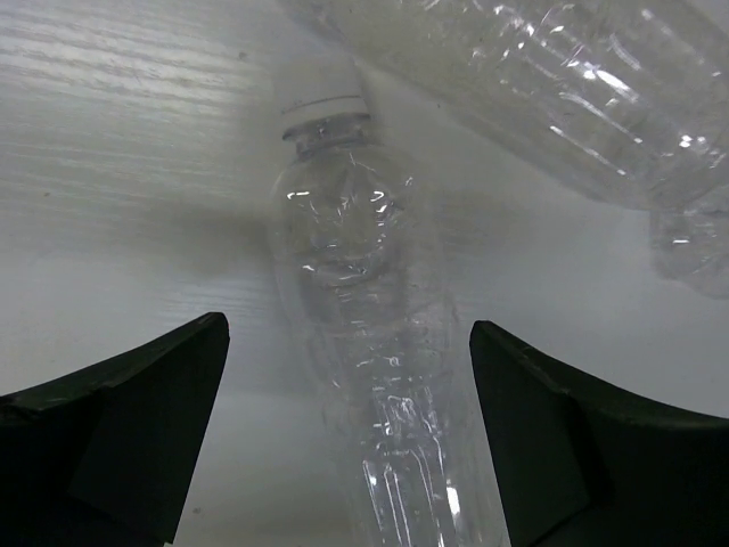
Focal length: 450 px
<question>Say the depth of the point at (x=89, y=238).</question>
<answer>0.173 m.</answer>
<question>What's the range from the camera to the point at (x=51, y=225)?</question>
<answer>0.169 m.</answer>
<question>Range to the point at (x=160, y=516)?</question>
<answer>0.104 m.</answer>
